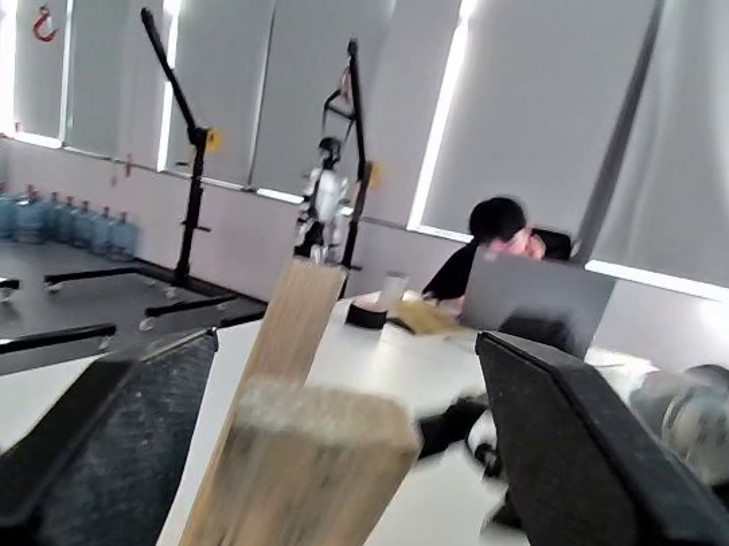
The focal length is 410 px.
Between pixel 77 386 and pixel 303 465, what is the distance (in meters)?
0.053

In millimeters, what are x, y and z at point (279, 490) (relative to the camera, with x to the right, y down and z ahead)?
(-21, 54, 97)

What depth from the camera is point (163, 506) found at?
7.1 cm

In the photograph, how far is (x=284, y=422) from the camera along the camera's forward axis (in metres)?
0.095

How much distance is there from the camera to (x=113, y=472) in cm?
5.7

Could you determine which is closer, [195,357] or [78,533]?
[78,533]

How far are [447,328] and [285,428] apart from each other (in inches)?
39.84

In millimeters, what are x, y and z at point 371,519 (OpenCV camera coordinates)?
(2, 66, 104)

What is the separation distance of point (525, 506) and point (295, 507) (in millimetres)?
57

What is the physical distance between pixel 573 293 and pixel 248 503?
1.067 meters

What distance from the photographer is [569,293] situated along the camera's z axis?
3.345ft

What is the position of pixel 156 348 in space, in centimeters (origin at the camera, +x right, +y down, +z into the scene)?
(-3.9, 1.4, 7.5)

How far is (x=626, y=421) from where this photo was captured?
5.9 centimetres

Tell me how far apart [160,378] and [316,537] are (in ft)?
0.209

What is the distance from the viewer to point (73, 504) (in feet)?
0.162

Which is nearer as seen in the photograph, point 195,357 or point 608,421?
point 608,421

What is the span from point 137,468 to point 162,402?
0.012m

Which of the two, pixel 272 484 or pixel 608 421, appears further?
pixel 272 484

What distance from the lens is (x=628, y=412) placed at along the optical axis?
0.062 meters

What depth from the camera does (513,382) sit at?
8.1cm

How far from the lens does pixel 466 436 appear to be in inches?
9.98
